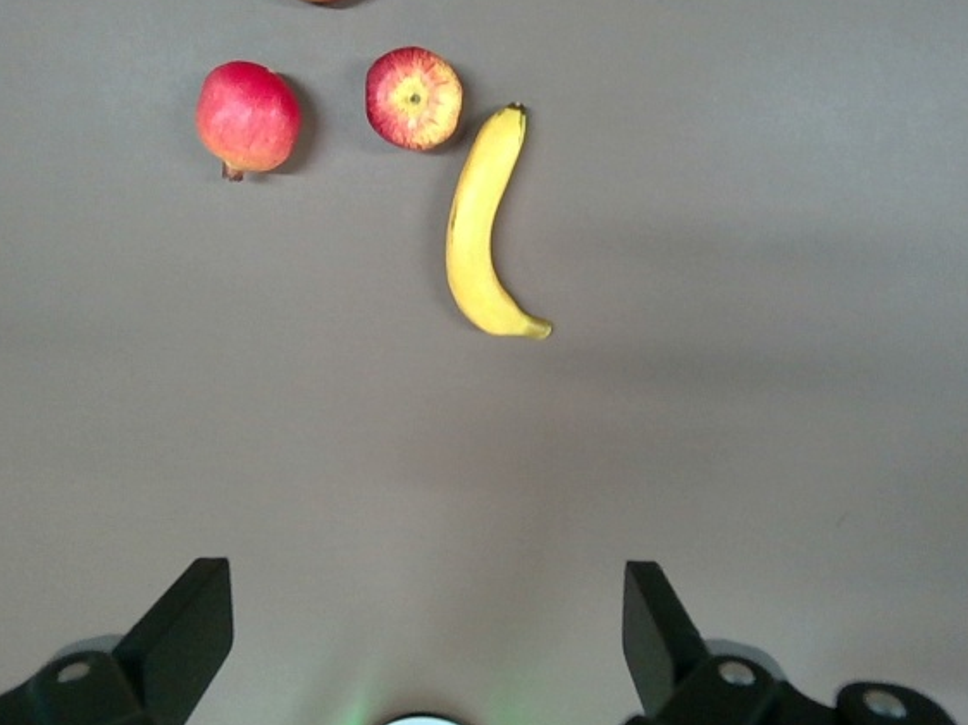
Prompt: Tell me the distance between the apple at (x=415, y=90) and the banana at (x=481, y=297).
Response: It comes to 16.5 centimetres.

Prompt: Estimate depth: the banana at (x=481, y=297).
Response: The depth is 54.2 centimetres.

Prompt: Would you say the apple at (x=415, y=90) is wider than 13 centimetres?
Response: no

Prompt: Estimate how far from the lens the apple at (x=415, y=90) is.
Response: 47.5 centimetres or so.

